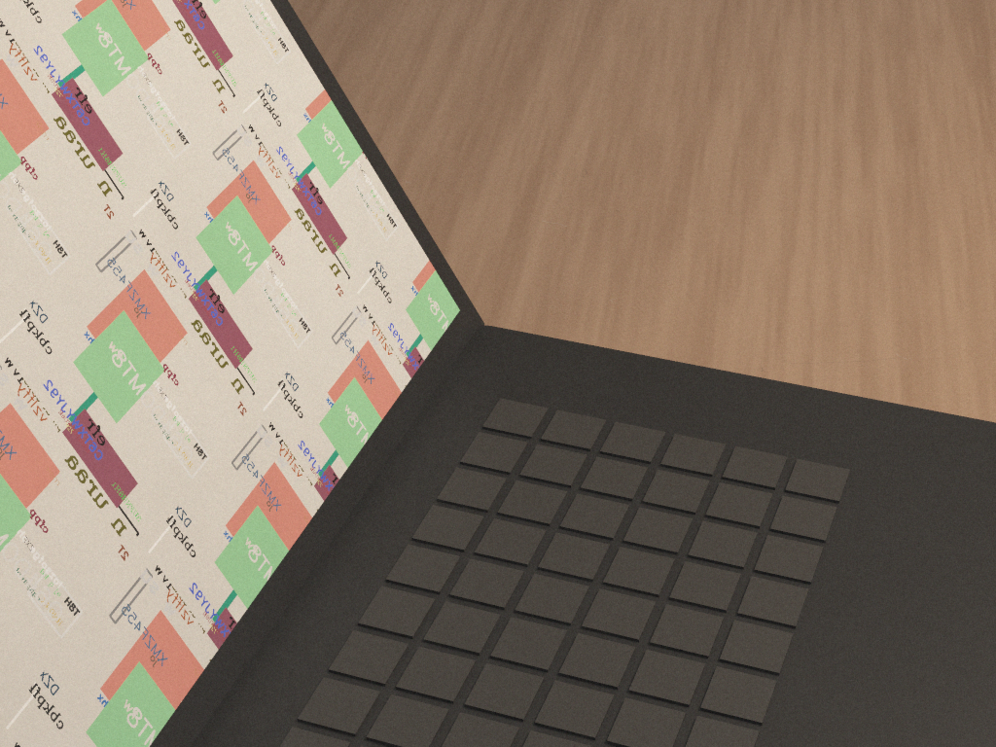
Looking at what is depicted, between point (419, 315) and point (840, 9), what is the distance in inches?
14.14

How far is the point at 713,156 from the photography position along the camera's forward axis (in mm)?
745

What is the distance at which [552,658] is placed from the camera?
48.7 centimetres

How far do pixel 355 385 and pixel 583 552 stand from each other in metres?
0.09

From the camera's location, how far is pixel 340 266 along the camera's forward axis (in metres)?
0.57

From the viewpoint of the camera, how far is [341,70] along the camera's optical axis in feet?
2.67

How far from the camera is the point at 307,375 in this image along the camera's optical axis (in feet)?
1.77

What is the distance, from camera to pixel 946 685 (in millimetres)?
479

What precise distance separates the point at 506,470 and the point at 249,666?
10.7 centimetres

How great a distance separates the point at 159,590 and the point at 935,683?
7.89 inches

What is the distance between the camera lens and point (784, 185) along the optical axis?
724 millimetres

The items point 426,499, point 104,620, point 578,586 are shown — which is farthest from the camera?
point 426,499

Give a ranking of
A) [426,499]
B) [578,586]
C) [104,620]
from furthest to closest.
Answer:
[426,499]
[578,586]
[104,620]

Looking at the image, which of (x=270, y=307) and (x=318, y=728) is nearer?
(x=318, y=728)

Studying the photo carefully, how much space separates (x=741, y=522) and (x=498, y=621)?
0.08 m

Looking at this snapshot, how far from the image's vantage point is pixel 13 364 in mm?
450

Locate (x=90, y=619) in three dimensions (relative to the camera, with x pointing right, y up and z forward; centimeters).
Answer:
(-9.8, -5.9, 44.8)

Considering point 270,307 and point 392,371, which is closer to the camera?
point 270,307

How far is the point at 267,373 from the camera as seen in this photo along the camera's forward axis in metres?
0.53

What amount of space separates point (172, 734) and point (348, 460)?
0.369 feet

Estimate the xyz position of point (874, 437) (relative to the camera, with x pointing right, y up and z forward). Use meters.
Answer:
(0.115, -0.019, 0.568)

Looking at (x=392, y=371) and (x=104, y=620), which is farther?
(x=392, y=371)

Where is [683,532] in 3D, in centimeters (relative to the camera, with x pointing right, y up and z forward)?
(5.3, -4.5, 52.9)
